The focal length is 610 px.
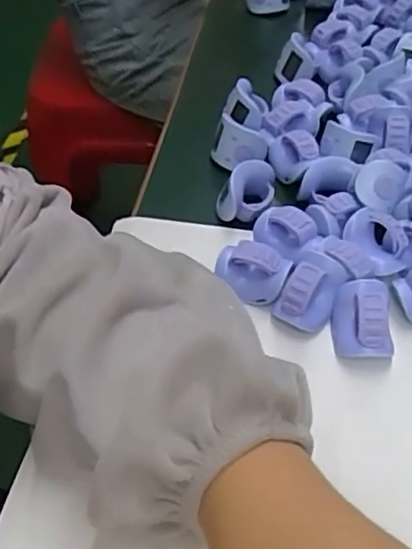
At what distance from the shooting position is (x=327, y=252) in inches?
13.29

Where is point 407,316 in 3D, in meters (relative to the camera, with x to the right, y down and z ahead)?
(0.112, 0.024, 0.337)

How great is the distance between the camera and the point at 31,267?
0.272m

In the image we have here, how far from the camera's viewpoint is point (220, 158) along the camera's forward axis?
0.420 metres

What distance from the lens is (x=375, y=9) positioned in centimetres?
52.9

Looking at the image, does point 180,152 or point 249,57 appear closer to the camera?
point 249,57

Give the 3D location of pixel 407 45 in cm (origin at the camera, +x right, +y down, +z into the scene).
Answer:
(15.4, -17.3, 48.4)

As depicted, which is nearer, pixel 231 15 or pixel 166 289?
pixel 166 289

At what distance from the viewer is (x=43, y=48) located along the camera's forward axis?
3.280 feet

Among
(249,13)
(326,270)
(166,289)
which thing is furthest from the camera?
(249,13)

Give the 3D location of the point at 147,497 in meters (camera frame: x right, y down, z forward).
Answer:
(-0.020, 0.077, 0.204)

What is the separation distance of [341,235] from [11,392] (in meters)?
0.197

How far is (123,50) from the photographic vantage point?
0.873 meters

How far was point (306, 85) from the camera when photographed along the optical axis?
450 mm

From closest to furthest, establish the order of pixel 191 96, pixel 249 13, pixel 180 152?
1. pixel 249 13
2. pixel 191 96
3. pixel 180 152

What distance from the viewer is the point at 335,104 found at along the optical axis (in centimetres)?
45.3

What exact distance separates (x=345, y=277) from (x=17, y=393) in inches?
6.99

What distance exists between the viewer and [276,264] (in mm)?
338

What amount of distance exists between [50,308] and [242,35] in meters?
0.442

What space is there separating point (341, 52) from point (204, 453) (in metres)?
0.383

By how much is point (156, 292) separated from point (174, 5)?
0.683m

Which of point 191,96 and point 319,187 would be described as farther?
point 191,96

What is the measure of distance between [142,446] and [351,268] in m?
0.174
